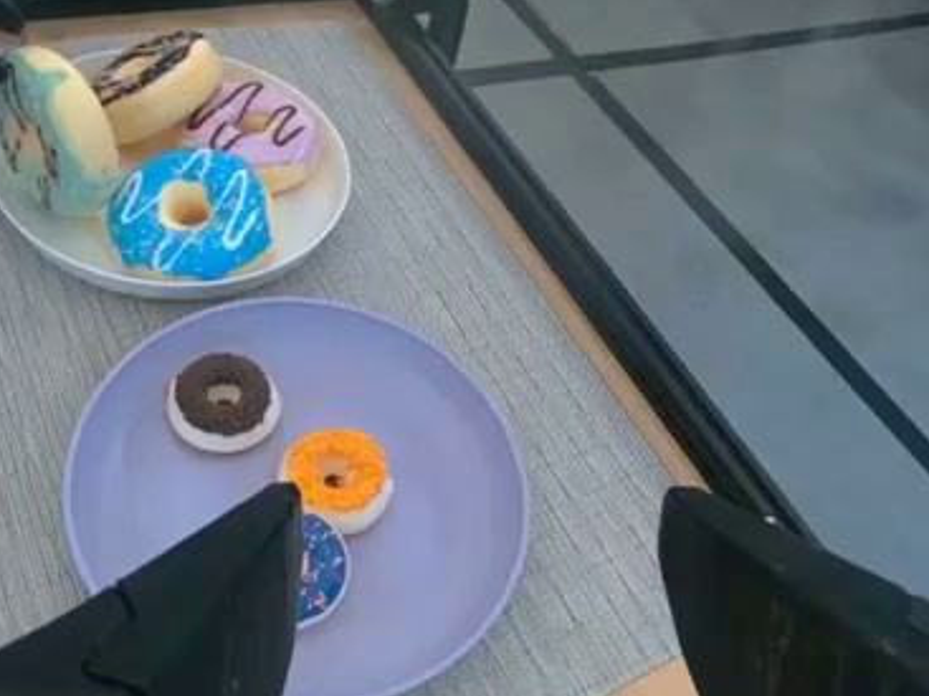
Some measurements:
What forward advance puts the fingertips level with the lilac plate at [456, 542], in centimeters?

23.2

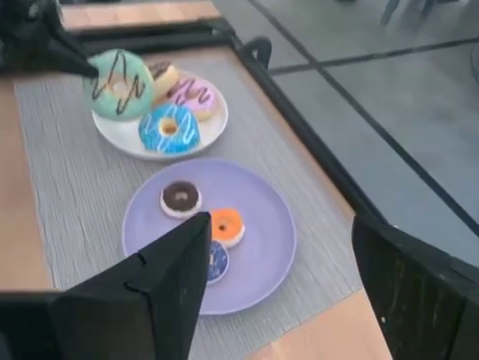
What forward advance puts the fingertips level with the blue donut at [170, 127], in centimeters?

34.8

